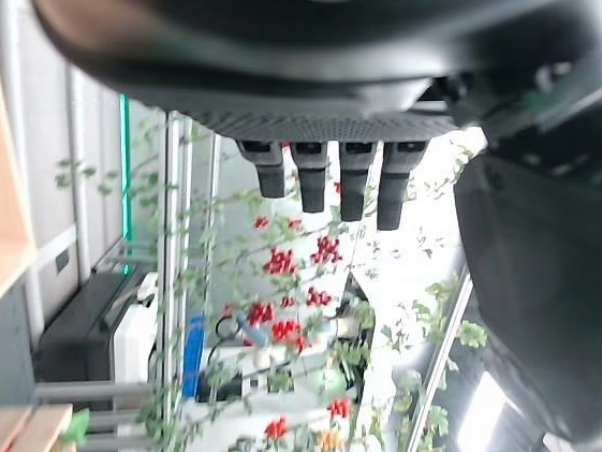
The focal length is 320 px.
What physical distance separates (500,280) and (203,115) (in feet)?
0.26

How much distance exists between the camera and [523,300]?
71 millimetres

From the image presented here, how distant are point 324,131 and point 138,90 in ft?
0.13

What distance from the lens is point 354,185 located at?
6.22 inches

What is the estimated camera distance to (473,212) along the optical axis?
74 millimetres

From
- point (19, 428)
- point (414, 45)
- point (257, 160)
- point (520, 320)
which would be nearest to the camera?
point (414, 45)

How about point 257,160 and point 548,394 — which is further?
point 257,160

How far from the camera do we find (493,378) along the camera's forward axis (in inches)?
3.66

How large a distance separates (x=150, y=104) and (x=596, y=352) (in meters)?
0.10

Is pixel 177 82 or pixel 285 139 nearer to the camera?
pixel 177 82

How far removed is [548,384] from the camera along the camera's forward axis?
2.89 inches

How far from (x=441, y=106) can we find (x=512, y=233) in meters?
0.03

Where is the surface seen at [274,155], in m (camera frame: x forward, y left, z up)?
(0.130, 0.010, 0.028)

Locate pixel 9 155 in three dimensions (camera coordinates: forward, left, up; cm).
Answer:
(45.5, 37.5, 9.0)

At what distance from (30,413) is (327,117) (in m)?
0.87

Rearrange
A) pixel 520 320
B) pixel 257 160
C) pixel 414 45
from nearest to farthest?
1. pixel 414 45
2. pixel 520 320
3. pixel 257 160

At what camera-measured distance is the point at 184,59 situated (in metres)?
0.06

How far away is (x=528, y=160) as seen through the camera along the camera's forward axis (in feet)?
0.19

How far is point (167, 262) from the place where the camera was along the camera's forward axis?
94.7cm

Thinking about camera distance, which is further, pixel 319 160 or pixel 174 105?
pixel 319 160

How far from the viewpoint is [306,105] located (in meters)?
0.06

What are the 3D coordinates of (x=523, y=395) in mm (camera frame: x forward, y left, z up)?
(83, -61, -47)
